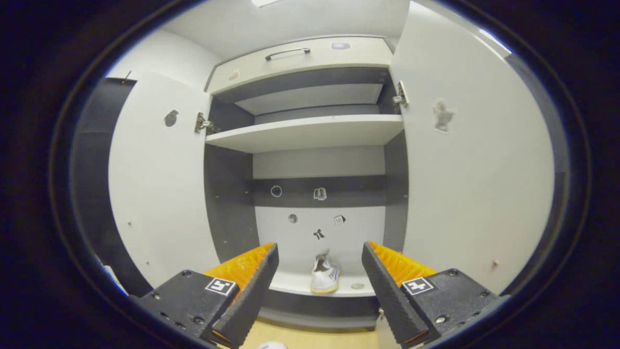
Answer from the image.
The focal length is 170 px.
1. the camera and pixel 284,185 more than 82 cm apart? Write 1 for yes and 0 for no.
0
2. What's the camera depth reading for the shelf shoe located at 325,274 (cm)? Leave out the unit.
31.5
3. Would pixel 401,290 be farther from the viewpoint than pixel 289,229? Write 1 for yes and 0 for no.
0
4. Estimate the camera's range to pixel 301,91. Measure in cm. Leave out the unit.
44.0
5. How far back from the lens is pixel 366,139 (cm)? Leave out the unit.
44.0
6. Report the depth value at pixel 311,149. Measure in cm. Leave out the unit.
57.5
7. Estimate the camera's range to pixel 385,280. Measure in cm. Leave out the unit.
7.7
